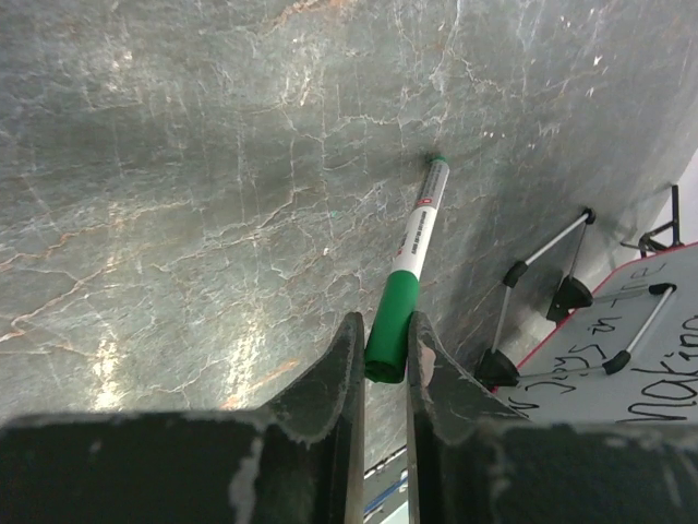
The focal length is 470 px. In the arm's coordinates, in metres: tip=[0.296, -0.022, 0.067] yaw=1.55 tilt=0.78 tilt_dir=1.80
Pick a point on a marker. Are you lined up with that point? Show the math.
Marker: pixel (408, 257)
Spot straight below the gripper: (273, 234)
Error right in the image: about 0.019 m
Error up in the image: about 0.010 m, ignoring height (the point only appears below the landing spot because of the viewpoint)
Image right, in the arm's axes = (cos(yaw), sin(yaw)) = (cos(1.55), sin(1.55)) = (0.021, 1.000)
Image up, in the arm's axes = (-sin(yaw), cos(yaw)) = (-1.000, 0.021)
Move = error right * image right + error up * image up = 0.019 * (0.021, 1.000) + 0.010 * (-1.000, 0.021) = (-0.010, 0.019) m
Goal = tip + move = (0.296, -0.022) + (-0.010, 0.019) = (0.286, -0.003) m
Length of the move = sqrt((-0.010)^2 + 0.019^2) = 0.021 m
Lined up (within 0.02 m)? 0.021 >= 0.02, so no
